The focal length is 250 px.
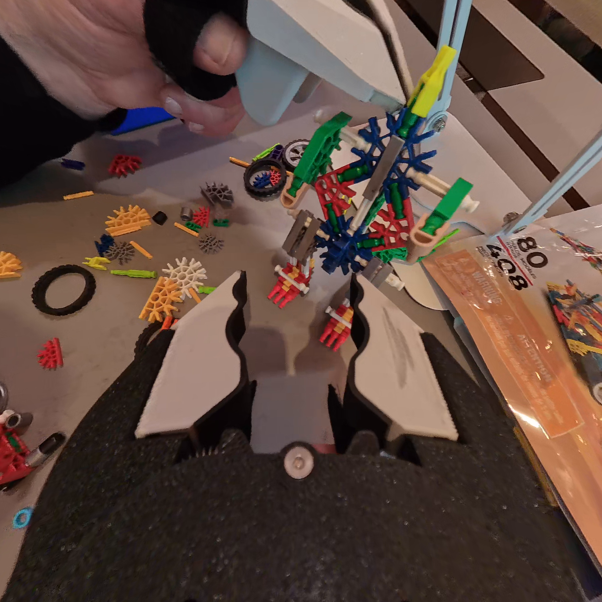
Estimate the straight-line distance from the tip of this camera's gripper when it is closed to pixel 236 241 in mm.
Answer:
110

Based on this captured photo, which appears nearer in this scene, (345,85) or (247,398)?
(247,398)

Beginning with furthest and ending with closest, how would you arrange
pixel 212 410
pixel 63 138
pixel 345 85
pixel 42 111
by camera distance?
1. pixel 63 138
2. pixel 42 111
3. pixel 345 85
4. pixel 212 410

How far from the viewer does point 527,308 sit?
0.670 ft

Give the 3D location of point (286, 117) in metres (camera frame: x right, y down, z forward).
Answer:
(-0.017, -0.214, 0.295)

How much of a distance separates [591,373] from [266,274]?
10.41 inches

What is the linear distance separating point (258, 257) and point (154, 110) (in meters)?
0.21

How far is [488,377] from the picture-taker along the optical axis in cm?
18.9

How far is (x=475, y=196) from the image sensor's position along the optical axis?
25.5cm

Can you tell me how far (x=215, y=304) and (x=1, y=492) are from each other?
0.21 metres

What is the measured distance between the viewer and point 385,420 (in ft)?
0.21

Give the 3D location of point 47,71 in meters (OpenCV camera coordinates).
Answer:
(-0.150, -0.136, 0.149)

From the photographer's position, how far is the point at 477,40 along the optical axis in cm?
36.0

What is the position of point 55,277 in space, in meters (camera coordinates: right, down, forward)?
(-0.209, -0.020, 0.215)

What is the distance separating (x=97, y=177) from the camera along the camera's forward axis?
0.26 m

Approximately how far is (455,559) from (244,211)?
257mm

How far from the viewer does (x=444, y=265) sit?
0.728ft

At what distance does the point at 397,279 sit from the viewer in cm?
19.5

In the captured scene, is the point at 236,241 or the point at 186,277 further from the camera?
the point at 236,241

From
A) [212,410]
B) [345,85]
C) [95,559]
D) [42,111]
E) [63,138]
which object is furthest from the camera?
[63,138]

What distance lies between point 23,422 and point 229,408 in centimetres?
20.9

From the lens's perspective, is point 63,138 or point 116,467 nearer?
point 116,467

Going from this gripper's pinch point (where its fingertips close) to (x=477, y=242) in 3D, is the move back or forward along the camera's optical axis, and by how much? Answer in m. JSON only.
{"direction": "forward", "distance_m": 0.079}

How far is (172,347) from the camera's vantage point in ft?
0.28

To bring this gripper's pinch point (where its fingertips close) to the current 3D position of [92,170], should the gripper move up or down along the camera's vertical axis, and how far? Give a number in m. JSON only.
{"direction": "up", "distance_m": 0.119}

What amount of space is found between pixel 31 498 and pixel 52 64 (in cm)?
26.6

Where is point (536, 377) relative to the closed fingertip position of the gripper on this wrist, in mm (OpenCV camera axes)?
(166, 69, 26)
